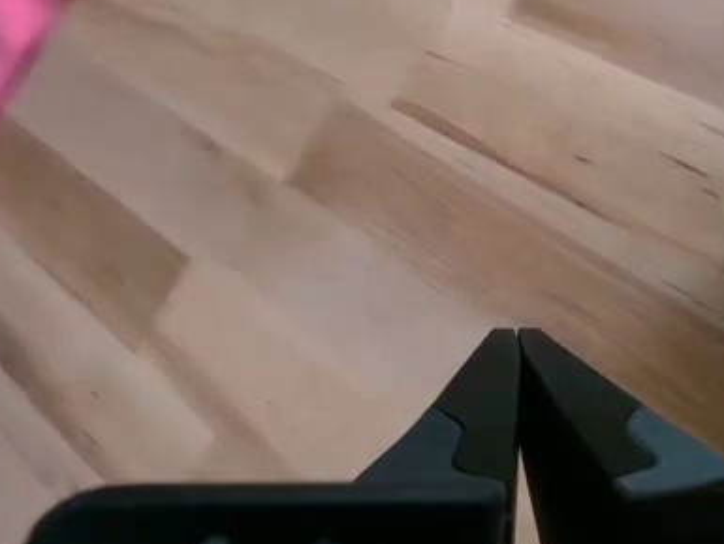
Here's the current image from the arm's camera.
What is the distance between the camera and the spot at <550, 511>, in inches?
3.1 in.
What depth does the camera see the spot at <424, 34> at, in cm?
22.1 cm.
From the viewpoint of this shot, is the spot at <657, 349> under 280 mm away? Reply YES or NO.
YES.
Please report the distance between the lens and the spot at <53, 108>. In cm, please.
30.8 cm.
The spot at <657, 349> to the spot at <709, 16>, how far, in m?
0.106 m.
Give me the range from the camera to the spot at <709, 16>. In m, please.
0.173 m.
